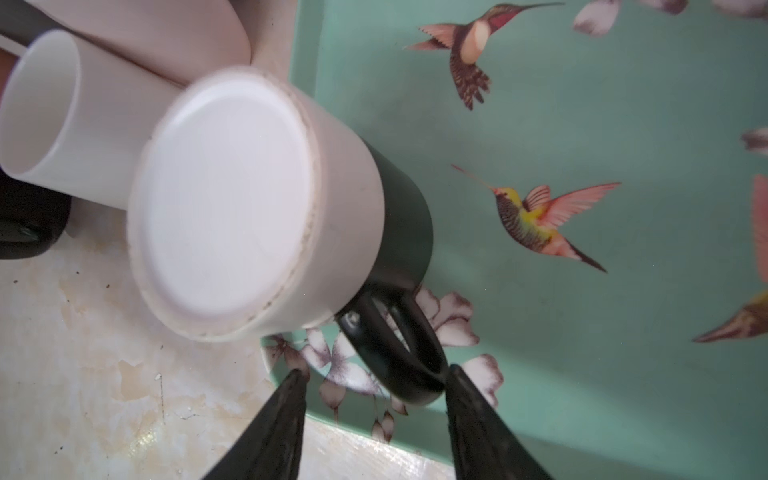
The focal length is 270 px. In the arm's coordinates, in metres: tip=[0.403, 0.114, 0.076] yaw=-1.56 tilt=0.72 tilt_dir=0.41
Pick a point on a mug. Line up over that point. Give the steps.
Mug: pixel (281, 227)
Where the gripper would land: (404, 343)
Offset right in the picture ≈ -0.008 m
Offset up in the picture ≈ 0.044 m
Picture right, in the arm's axes = (cos(yaw), sin(yaw)) = (cos(-1.56), sin(-1.56)) = (0.011, -1.000)
Picture up, in the arm's axes = (-sin(yaw), cos(yaw)) = (1.000, 0.011)
Move = offset right · picture right + offset up · picture up = -0.008 · (0.011, -1.000) + 0.044 · (1.000, 0.011) = (0.044, 0.008) m
Target = tip + move = (0.403, 0.114) + (0.044, 0.008) = (0.447, 0.122) m
Distance to move = √(0.044² + 0.008²) = 0.045 m
Already lined up (within 0.02 m)? 0.045 ≥ 0.02, so no
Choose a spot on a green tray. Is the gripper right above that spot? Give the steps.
Green tray: pixel (633, 107)
Where the gripper would land: (404, 343)
Offset right in the picture ≈ 0.113 m
Offset up in the picture ≈ 0.107 m
Picture right, in the arm's axes = (cos(yaw), sin(yaw)) = (cos(-1.56), sin(-1.56)) = (0.011, -1.000)
Picture up, in the arm's axes = (-sin(yaw), cos(yaw)) = (1.000, 0.011)
Move = offset right · picture right + offset up · picture up = 0.113 · (0.011, -1.000) + 0.107 · (1.000, 0.011) = (0.108, -0.112) m
Target = tip + move = (0.403, 0.114) + (0.108, -0.112) = (0.511, 0.002) m
Distance to move = √(0.108² + (-0.112)²) = 0.156 m
Lined up (within 0.02 m)? 0.156 ≥ 0.02, so no
